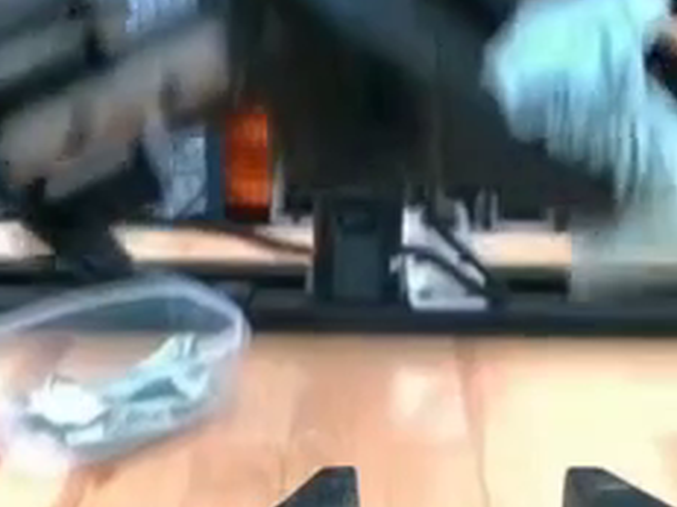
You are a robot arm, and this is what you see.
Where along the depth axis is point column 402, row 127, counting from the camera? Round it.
Maybe 18 cm.

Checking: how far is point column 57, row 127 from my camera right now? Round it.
Looks like 20 cm.

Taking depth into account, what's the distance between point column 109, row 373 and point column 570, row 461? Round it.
roughly 25 cm

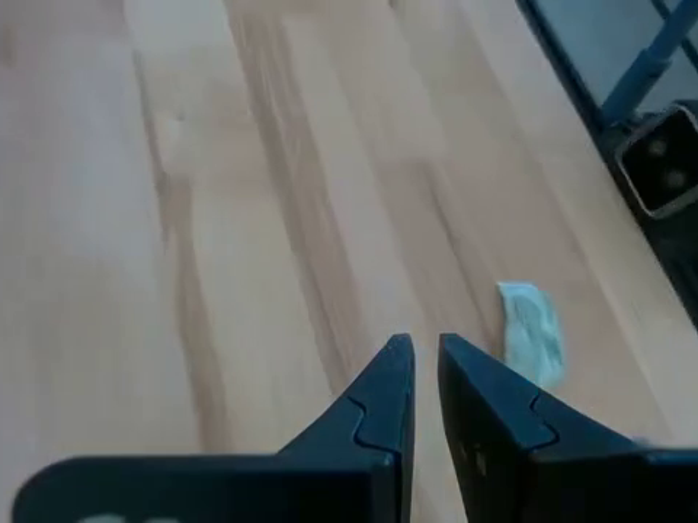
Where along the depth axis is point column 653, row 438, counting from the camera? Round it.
Maybe 19 cm.

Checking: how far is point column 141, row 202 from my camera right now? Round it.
Looks like 19 cm.

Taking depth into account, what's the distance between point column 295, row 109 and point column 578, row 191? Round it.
roughly 15 cm

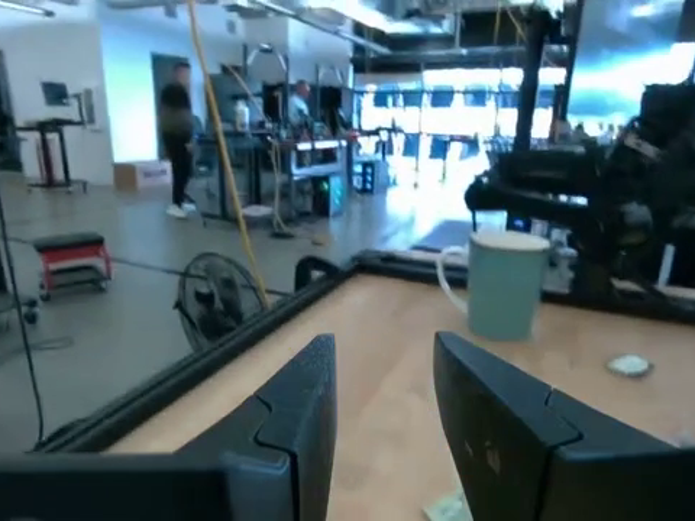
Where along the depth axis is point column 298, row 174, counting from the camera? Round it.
Maybe 499 cm.

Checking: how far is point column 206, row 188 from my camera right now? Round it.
Looks like 552 cm.

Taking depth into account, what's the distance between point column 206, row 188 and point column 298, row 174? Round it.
roughly 127 cm

